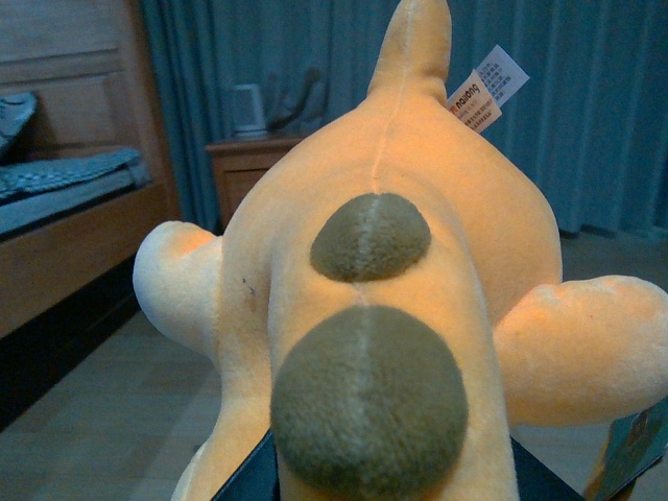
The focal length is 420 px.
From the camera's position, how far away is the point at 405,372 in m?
0.05

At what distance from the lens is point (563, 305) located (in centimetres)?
10.9

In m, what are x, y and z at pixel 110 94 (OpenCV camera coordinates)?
(-0.645, -0.463, 1.187)

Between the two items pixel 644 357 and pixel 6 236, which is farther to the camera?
pixel 6 236

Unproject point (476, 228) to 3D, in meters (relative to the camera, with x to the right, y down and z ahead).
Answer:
(0.038, -0.007, 0.110)

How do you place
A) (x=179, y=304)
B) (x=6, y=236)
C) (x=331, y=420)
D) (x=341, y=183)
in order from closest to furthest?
(x=331, y=420) < (x=341, y=183) < (x=179, y=304) < (x=6, y=236)

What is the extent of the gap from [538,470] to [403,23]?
0.547 feet

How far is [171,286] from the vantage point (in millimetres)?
138

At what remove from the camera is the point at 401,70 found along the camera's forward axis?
16.9 cm

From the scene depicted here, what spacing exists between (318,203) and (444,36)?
0.416 ft

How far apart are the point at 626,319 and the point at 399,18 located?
0.14 metres

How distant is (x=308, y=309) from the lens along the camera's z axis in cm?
6.6

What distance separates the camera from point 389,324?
59mm

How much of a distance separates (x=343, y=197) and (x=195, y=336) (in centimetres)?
7.6

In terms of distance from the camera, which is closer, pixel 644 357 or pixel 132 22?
pixel 644 357

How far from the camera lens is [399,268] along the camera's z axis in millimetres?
64

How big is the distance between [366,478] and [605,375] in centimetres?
8.2

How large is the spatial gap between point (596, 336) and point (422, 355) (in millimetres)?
71

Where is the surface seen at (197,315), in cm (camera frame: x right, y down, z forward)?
(-4.2, 1.9, 12.9)

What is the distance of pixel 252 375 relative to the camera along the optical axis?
11.3 centimetres

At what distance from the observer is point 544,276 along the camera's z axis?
119 mm

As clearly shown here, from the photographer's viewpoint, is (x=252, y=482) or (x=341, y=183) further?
(x=341, y=183)

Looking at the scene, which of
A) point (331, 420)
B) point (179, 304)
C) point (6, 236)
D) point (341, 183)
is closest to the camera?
point (331, 420)
